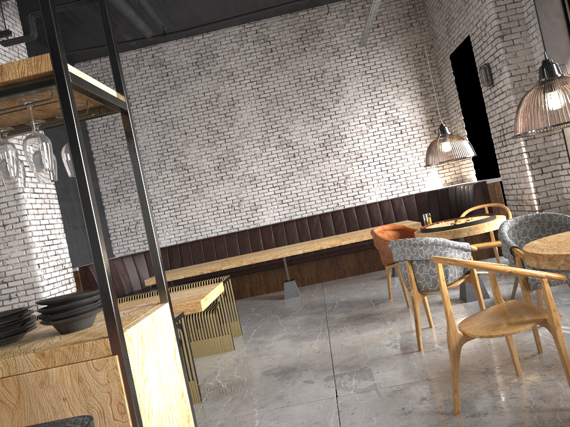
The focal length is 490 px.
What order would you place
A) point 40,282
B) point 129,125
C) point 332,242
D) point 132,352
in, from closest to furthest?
point 132,352 < point 129,125 < point 40,282 < point 332,242

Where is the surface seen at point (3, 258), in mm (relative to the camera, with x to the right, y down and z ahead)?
(-3438, 671, 6030)

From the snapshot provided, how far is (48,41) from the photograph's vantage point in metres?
1.68

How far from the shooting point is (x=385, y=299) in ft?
19.9

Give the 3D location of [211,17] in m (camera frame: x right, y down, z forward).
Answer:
(-1.32, -3.33, 8.84)

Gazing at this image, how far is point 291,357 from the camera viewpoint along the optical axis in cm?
452

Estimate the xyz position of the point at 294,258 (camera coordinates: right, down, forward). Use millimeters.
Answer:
(166, 936, 8415)

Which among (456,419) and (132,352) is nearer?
(132,352)

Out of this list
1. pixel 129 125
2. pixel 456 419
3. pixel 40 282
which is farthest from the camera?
pixel 40 282

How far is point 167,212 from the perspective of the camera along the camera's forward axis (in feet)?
31.3

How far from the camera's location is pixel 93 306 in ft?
6.45

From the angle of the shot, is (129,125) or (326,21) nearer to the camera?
(129,125)

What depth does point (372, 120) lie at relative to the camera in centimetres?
933

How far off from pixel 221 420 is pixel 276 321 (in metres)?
2.77

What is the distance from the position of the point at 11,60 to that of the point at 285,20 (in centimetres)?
495

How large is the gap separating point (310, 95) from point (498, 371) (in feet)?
22.8

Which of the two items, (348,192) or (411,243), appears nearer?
(411,243)

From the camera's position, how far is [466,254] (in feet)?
13.2

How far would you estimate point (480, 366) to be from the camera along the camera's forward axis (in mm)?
3401

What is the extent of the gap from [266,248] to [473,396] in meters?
6.10

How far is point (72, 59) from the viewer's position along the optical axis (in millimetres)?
9408

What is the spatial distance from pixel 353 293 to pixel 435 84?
4.62 metres

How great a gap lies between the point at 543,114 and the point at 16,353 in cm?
1962
